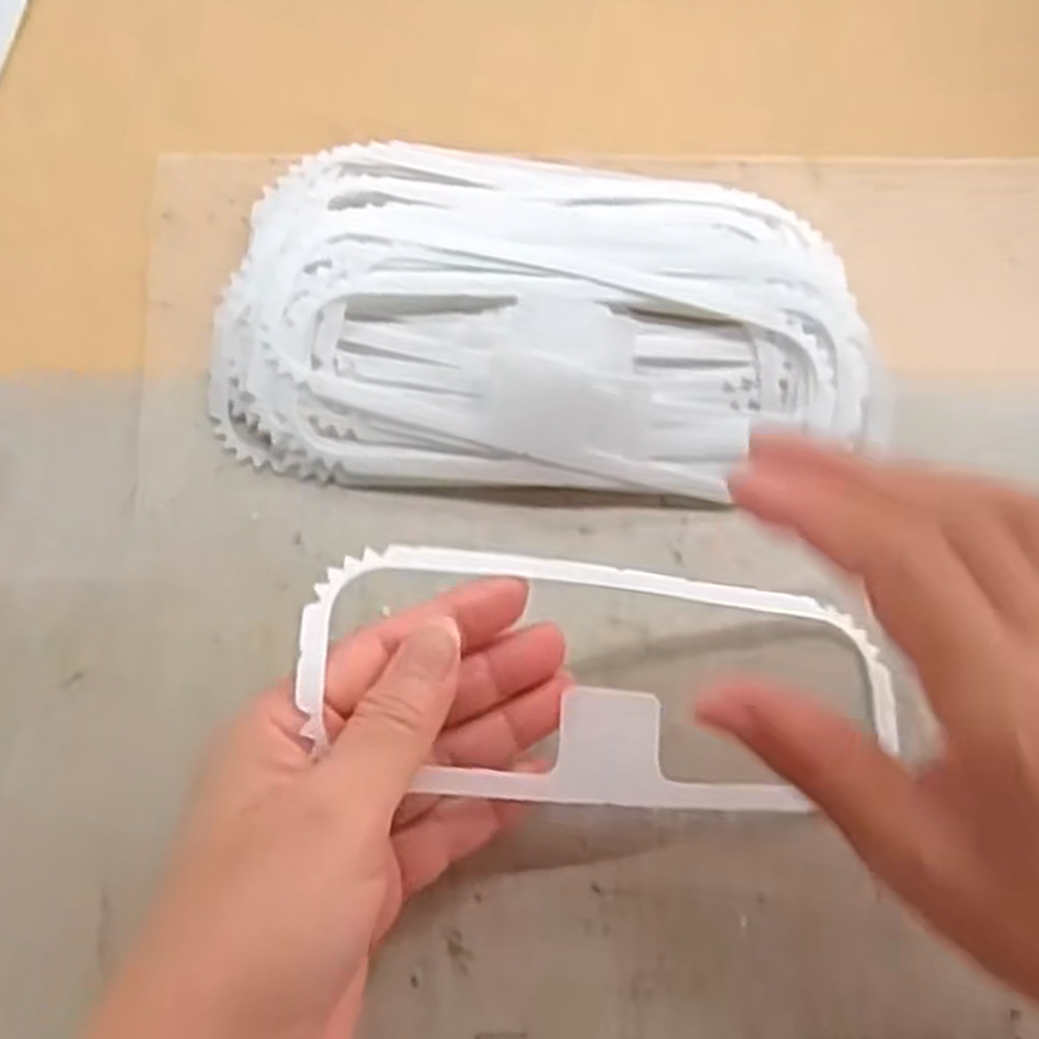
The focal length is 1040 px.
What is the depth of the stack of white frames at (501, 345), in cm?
36.1
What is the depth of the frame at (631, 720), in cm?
29.5
